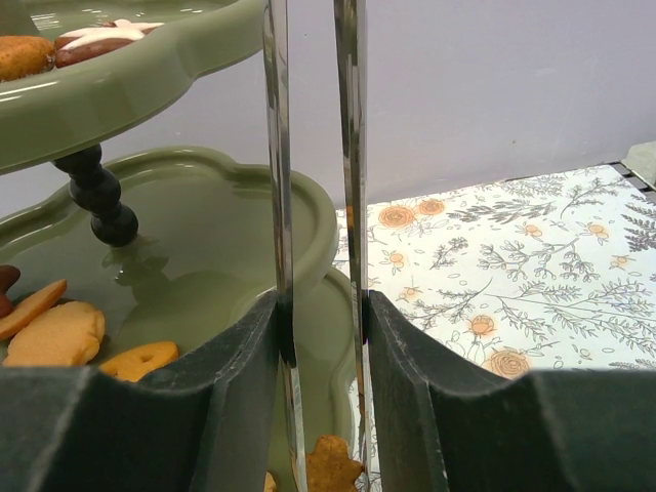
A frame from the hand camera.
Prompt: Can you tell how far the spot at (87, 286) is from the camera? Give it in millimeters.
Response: around 214 mm

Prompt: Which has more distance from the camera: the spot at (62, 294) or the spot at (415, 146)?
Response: the spot at (415, 146)

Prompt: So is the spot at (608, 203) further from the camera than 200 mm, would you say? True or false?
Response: true

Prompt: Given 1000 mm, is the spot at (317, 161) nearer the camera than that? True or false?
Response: true

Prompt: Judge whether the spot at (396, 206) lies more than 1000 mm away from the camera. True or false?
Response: false

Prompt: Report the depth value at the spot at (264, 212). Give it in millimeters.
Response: around 264 mm

